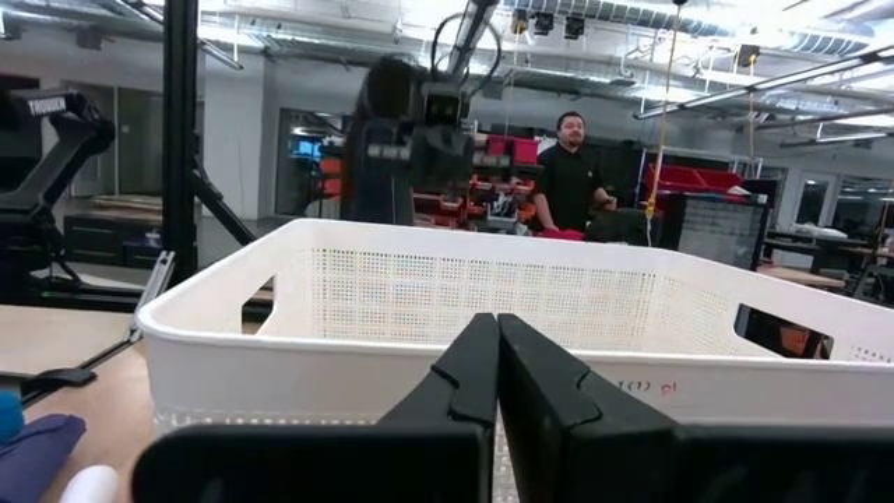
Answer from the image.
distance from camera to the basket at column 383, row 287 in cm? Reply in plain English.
Depth: 40.8 cm.
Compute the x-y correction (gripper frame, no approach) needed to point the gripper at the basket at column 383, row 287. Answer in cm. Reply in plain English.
Go 7.1 cm left and 11.7 cm down.
